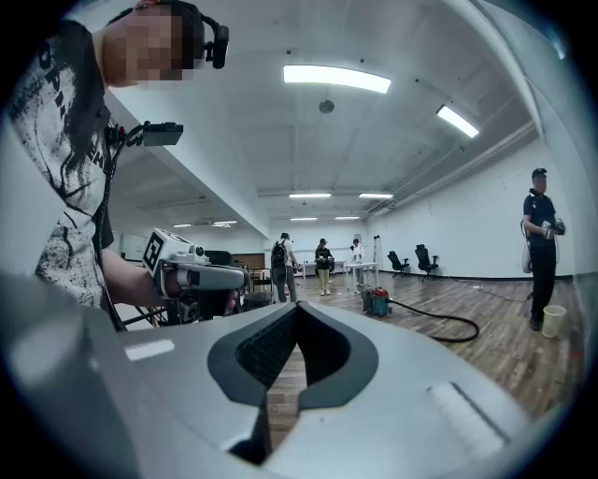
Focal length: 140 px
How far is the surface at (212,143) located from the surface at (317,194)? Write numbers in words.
two hundred eighty-one centimetres
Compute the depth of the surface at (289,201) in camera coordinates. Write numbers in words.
five hundred forty-two centimetres
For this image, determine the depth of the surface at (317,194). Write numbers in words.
three hundred ninety centimetres
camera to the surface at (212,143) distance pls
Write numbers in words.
one hundred ninety-five centimetres
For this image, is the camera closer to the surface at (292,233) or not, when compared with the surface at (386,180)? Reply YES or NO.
NO
